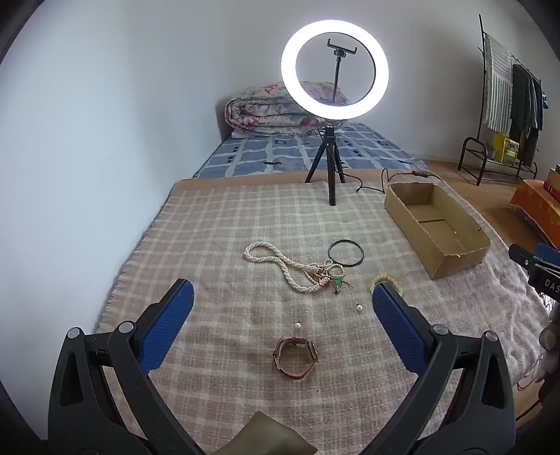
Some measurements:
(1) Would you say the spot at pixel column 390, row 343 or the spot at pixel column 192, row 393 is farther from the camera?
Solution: spot at pixel column 390, row 343
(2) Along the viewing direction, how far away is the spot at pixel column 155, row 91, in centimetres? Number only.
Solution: 48.4
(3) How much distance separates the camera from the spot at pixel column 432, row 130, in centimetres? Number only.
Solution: 157.2
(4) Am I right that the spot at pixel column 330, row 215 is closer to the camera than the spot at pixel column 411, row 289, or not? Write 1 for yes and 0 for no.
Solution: 0
